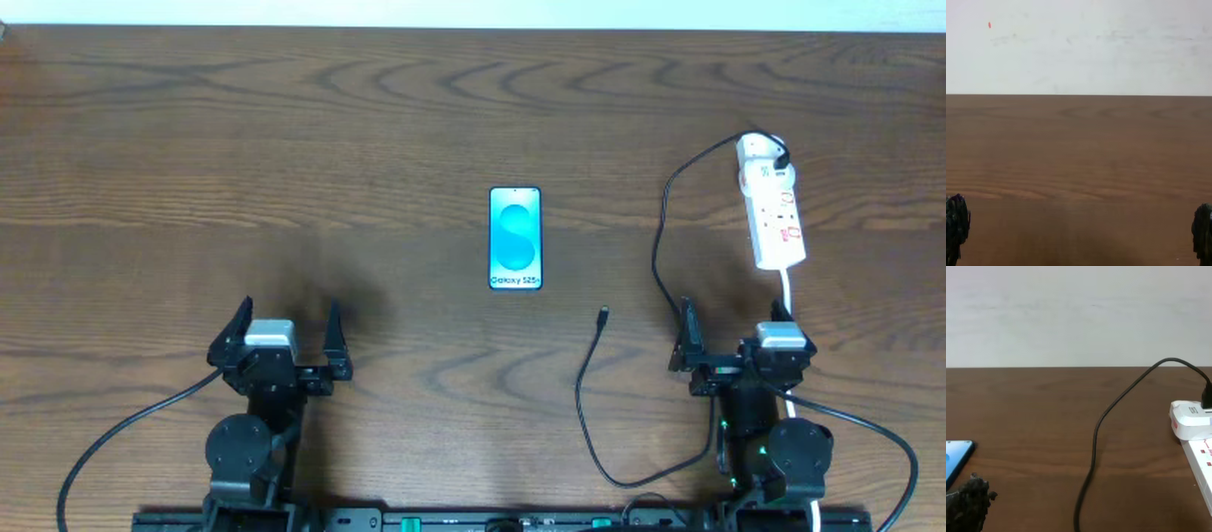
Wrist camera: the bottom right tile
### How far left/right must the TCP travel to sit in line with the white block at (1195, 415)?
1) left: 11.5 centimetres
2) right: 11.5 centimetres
2) right: 11.5 centimetres

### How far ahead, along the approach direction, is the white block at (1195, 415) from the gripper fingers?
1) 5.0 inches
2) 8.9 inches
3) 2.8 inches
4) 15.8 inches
2) 8.9 inches

